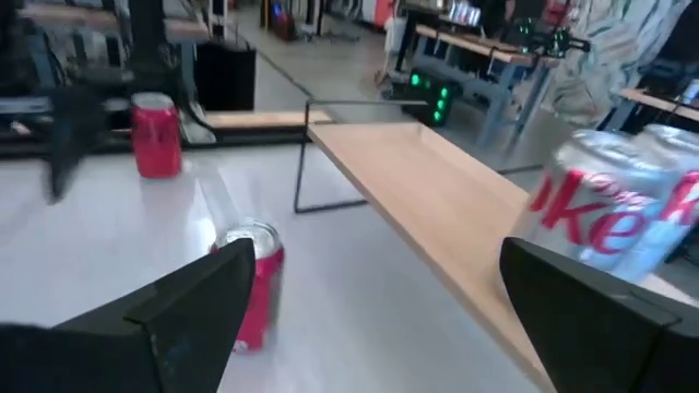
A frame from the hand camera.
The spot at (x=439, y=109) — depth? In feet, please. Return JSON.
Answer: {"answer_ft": 11.0}
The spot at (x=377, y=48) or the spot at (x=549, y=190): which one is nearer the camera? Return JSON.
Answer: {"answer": "spot at (x=549, y=190)"}
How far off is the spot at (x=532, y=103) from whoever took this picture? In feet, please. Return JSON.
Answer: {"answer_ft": 10.6}
